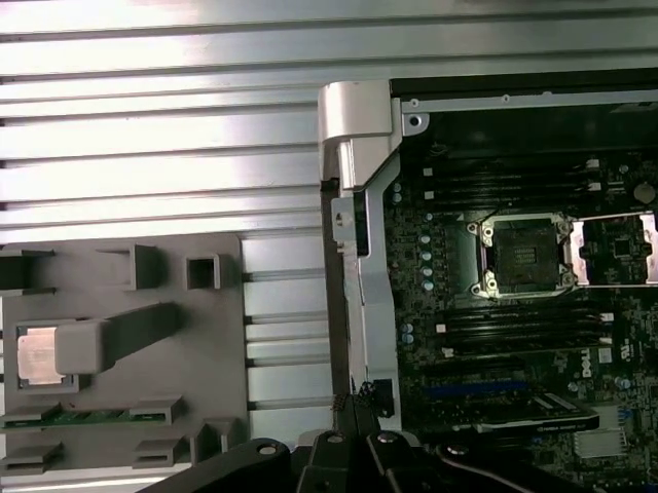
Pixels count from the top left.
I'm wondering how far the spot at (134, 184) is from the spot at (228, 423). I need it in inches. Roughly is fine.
Around 9 in, point to point.

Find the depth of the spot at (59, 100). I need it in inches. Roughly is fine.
Looks like 15 in.

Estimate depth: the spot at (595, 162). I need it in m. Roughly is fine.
Around 0.35 m.

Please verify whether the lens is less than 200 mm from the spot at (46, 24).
No

